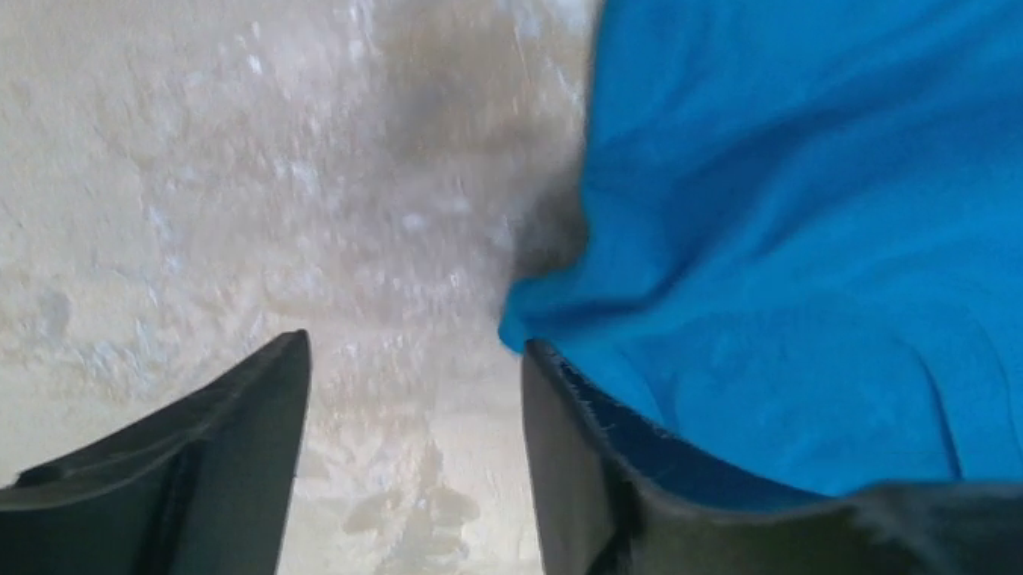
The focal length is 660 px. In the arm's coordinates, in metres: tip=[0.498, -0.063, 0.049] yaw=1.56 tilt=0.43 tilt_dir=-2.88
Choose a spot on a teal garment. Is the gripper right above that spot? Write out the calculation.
Teal garment: at (814, 300)
Where the gripper would land: (434, 280)
Gap right in the picture ≈ 0.098 m
Gap up in the picture ≈ 0.001 m
Picture right, in the arm's axes = (cos(yaw), sin(yaw)) = (cos(1.56), sin(1.56)) = (0.011, 1.000)
Picture up, in the arm's axes = (-sin(yaw), cos(yaw)) = (-1.000, 0.011)
Move = gap right · picture right + gap up · picture up = 0.098 · (0.011, 1.000) + 0.001 · (-1.000, 0.011) = (0.000, 0.098) m
New position = tip + move = (0.498, -0.063) + (0.000, 0.098) = (0.498, 0.035) m
Length of the move = √(0.000² + 0.098²) = 0.098 m
Lined up (within 0.02 m)? 0.098 ≥ 0.02, so no
